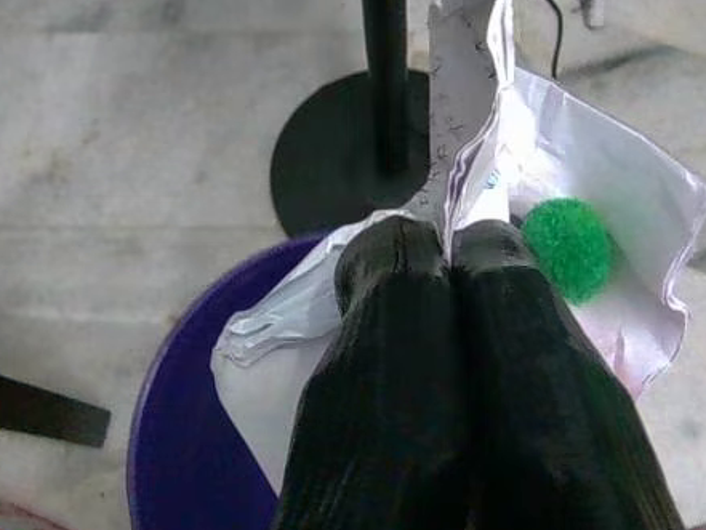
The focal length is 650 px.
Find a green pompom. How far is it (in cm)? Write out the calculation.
Location: (565, 232)
Edge pixels: (547, 201), (598, 292)
Apparent size = sqrt((598 - 547)^2 + (292 - 201)^2) = 104 px
Actual size ≈ 1.8 cm
Distance = focal length * actual size / apparent size = 650 * 1.8 / 104 = 11.2 cm
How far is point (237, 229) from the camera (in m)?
0.77
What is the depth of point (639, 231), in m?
0.11
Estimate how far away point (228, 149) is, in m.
0.82
